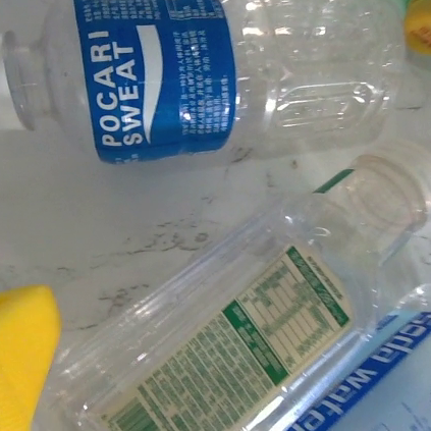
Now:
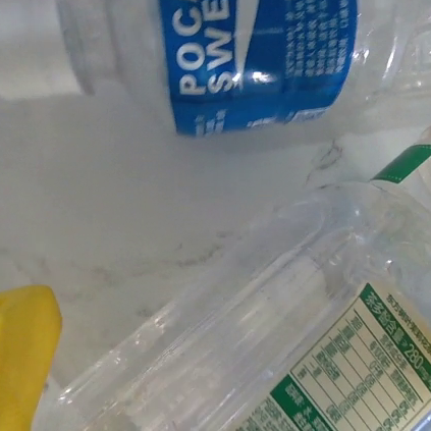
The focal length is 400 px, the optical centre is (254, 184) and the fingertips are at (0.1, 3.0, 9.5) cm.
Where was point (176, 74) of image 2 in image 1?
[99, 133]
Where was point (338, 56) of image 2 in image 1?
[222, 121]
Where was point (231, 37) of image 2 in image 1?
[140, 111]
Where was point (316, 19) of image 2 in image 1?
[204, 99]
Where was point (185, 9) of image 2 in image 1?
[106, 92]
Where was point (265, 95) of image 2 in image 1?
[168, 144]
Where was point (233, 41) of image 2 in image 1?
[142, 113]
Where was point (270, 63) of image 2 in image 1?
[171, 127]
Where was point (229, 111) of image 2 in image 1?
[141, 154]
